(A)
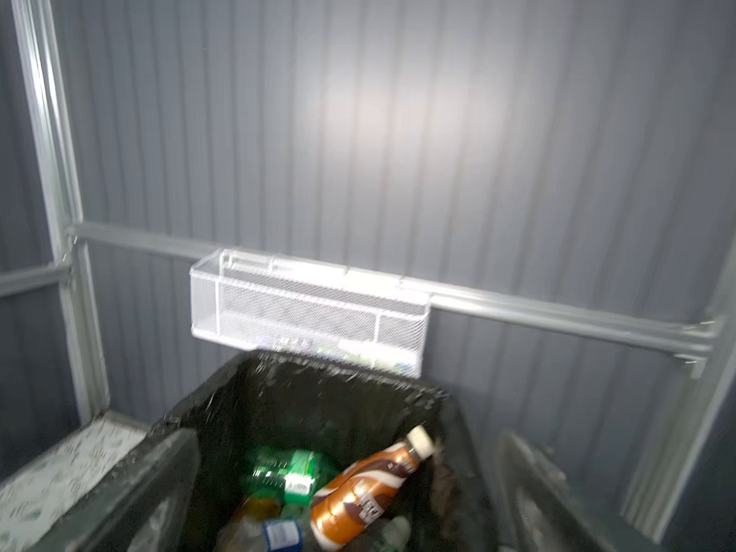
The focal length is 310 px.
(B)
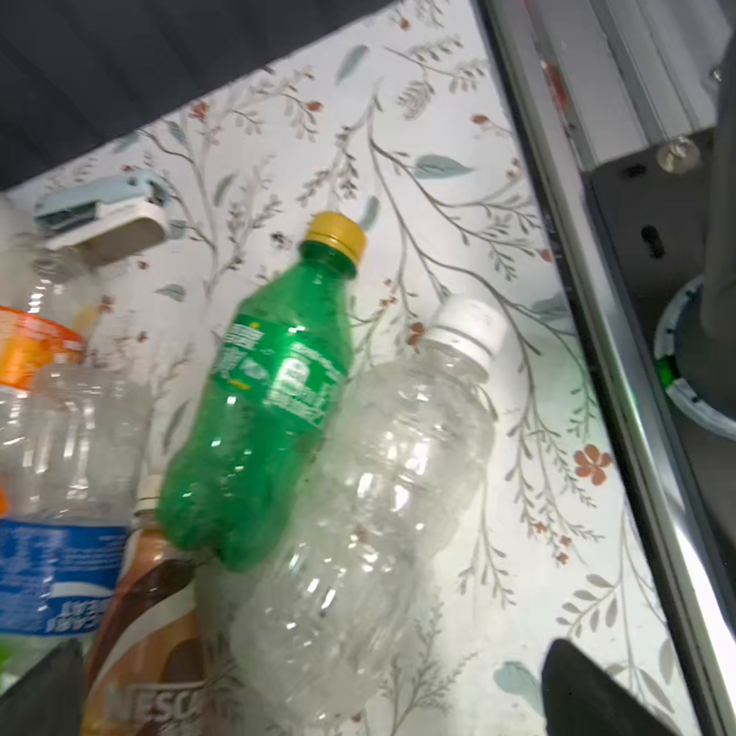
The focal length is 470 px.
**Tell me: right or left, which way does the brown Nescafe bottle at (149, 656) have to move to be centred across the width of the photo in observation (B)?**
Right.

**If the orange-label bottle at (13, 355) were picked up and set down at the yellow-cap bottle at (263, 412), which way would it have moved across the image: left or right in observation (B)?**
Right.

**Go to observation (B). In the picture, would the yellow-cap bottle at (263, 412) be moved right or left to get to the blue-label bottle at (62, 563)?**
Left.

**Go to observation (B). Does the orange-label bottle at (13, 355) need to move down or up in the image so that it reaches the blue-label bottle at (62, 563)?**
Down.

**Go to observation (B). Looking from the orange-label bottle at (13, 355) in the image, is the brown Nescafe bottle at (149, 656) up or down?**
Down.

